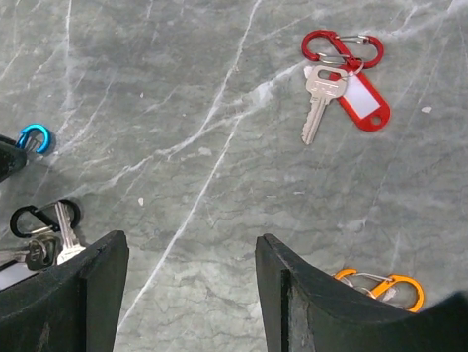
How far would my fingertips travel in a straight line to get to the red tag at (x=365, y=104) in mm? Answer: 159 millimeters
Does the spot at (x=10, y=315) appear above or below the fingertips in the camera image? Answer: below
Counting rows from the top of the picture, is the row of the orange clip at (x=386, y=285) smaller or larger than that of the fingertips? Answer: larger
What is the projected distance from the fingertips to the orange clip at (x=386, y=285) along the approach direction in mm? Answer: 20 millimeters
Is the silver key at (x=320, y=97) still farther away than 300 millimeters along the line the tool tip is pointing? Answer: no
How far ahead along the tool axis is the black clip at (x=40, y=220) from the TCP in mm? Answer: 75 millimeters
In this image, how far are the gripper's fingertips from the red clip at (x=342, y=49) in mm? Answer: 177 millimeters
